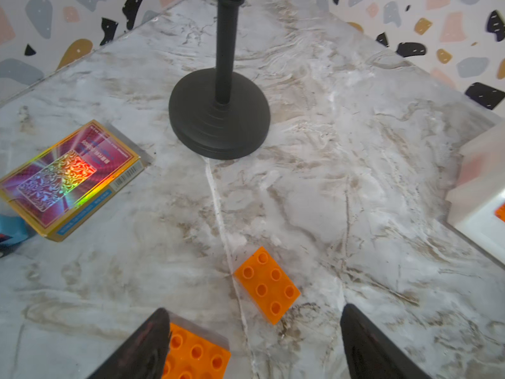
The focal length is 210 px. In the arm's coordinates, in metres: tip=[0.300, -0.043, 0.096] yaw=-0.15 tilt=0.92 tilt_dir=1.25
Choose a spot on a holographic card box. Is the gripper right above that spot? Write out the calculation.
Holographic card box: pixel (67, 177)
Going straight down, the gripper lands at: (229, 315)
Offset right in the picture: about -0.139 m
Offset up in the picture: about 0.096 m
Picture right, in the arm's axes = (cos(yaw), sin(yaw)) = (cos(-0.15), sin(-0.15)) = (0.989, -0.149)
Picture up, in the arm's axes = (-sin(yaw), cos(yaw)) = (0.149, 0.989)
Move = offset right * picture right + offset up * picture up = -0.139 * (0.989, -0.149) + 0.096 * (0.149, 0.989) = (-0.123, 0.116) m
Goal = tip + move = (0.300, -0.043) + (-0.123, 0.116) = (0.177, 0.073) m
Distance to move = sqrt((-0.123)^2 + 0.116^2) = 0.169 m
Lined up (within 0.02 m)? 0.169 >= 0.02, so no
